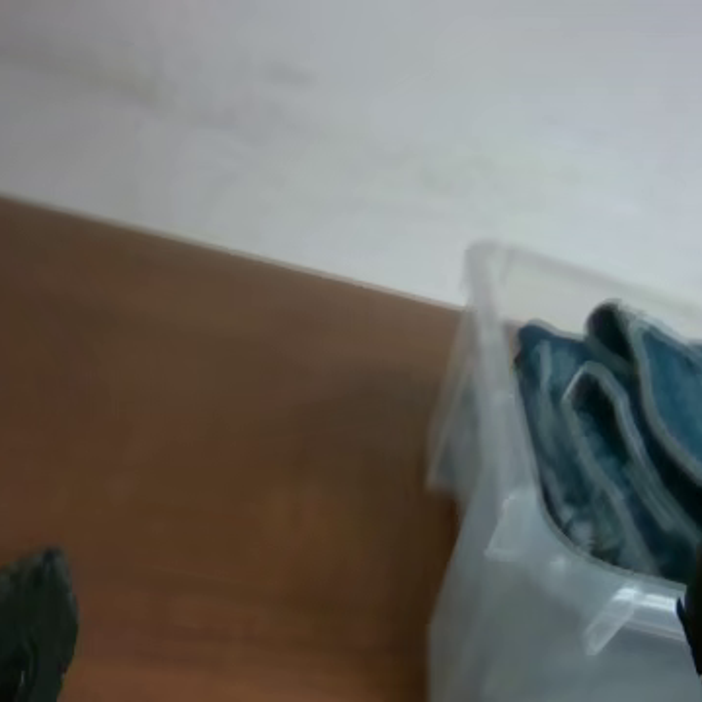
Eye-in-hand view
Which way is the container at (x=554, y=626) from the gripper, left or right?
right

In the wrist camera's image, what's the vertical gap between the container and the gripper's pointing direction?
down 8.8 centimetres

